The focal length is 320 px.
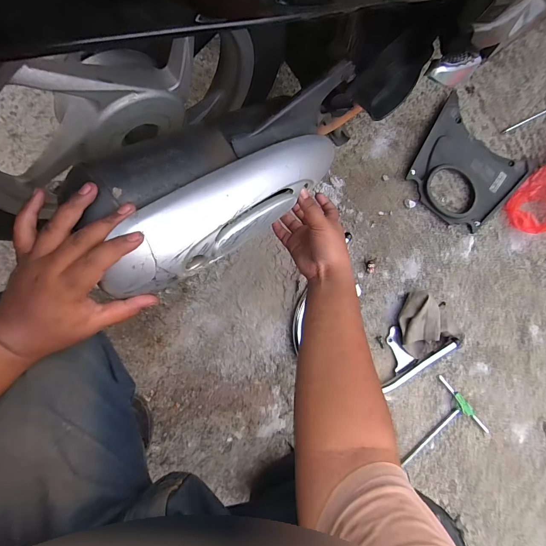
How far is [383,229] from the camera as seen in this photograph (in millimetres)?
753

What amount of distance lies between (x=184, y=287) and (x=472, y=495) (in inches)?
33.08

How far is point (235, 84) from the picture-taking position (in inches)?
19.26

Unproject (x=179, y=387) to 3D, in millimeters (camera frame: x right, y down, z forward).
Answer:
(-208, 255, 708)

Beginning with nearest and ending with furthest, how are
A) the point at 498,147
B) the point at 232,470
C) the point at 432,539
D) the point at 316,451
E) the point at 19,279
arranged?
the point at 432,539 < the point at 19,279 < the point at 316,451 < the point at 232,470 < the point at 498,147

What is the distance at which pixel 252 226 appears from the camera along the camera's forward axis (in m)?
0.372

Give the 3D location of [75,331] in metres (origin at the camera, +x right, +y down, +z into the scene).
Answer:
(-0.186, 0.055, 0.298)

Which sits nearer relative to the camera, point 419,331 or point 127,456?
point 127,456

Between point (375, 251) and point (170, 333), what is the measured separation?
506 mm

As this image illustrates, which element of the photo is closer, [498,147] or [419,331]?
[419,331]

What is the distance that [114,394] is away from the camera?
0.391 meters

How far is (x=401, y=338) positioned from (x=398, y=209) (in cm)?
30.3

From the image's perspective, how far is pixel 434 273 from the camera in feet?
2.484

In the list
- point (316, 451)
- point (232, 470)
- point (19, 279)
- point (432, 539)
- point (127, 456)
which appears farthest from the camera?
point (232, 470)

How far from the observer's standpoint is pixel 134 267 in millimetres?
299

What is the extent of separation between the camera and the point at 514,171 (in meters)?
0.762

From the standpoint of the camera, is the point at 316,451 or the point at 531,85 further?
the point at 531,85

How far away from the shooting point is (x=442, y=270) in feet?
2.484

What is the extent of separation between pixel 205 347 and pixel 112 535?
1.354 ft

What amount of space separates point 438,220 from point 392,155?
7.48 inches

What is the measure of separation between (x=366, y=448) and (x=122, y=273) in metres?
0.296

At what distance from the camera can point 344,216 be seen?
2.441ft

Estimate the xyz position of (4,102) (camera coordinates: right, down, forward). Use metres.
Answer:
(-0.579, -0.368, 0.688)
